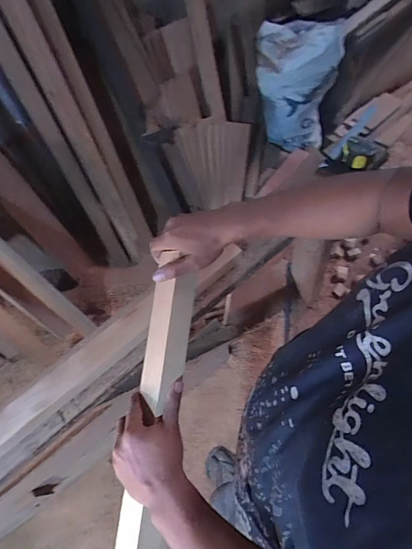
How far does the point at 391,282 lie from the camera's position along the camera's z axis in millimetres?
286

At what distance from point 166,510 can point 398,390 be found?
0.336 metres

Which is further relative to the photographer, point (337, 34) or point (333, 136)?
point (333, 136)

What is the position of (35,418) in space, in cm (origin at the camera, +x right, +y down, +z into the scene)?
(-32.3, 27.4, 65.1)

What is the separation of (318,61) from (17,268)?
1180 mm

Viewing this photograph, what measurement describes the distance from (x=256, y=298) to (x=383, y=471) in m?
1.037

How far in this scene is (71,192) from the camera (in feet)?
4.170

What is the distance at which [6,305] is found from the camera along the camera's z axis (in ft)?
3.688

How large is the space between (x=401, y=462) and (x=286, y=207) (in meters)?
0.375

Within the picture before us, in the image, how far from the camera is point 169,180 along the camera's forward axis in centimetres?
142.1

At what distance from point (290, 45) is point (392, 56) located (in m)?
0.603

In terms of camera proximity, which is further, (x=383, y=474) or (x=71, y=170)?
(x=71, y=170)

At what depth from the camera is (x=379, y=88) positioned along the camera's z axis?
158.5 cm

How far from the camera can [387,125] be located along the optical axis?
1.649m

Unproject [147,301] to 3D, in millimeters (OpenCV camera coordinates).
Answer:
(-121, 56, 708)

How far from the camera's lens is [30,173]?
116.3 cm

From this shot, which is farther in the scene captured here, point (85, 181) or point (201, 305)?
point (85, 181)

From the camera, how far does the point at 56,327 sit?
1.244m

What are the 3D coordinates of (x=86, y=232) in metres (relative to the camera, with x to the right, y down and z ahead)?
(-0.475, -0.166, 1.362)

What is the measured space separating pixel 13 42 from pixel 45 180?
1.462 feet

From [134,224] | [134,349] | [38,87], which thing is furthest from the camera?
[134,224]

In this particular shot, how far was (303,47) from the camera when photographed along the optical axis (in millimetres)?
1160

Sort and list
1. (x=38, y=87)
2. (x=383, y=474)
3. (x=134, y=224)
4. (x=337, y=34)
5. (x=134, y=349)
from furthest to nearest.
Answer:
1. (x=134, y=224)
2. (x=337, y=34)
3. (x=38, y=87)
4. (x=134, y=349)
5. (x=383, y=474)
